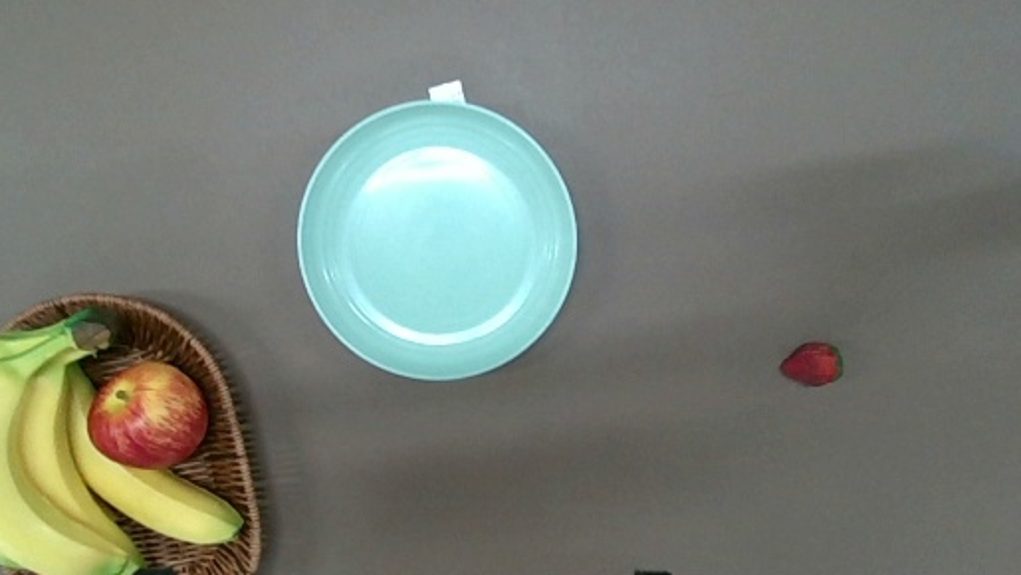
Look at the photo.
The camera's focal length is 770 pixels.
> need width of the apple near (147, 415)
7.8 centimetres
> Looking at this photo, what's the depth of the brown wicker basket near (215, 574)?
58.9 centimetres
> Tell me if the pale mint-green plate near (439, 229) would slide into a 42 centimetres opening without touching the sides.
Yes
